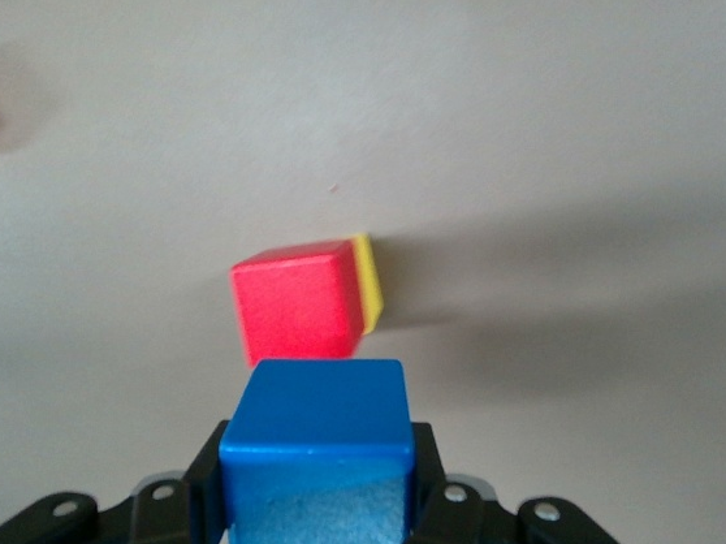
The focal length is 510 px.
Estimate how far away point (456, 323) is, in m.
0.309
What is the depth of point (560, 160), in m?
0.281
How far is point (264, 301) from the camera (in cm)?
21.7
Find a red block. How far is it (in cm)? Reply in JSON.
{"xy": [295, 292], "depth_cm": 21.3}
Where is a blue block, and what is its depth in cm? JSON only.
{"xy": [315, 448], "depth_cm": 12.2}
